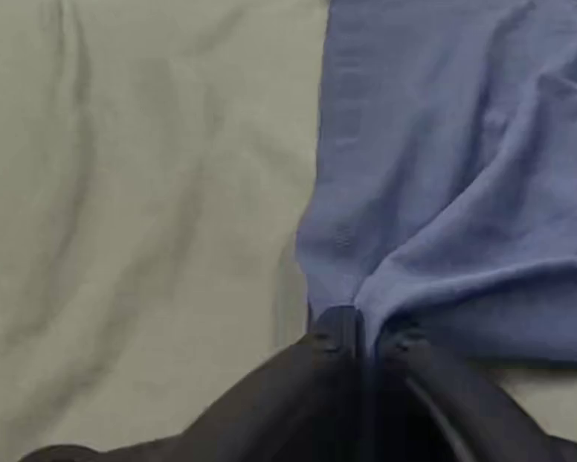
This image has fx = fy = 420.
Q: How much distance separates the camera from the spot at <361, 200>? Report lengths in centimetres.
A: 18.2 centimetres
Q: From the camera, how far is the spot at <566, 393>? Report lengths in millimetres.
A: 131 millimetres
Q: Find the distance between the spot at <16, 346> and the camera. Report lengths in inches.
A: 6.8 inches
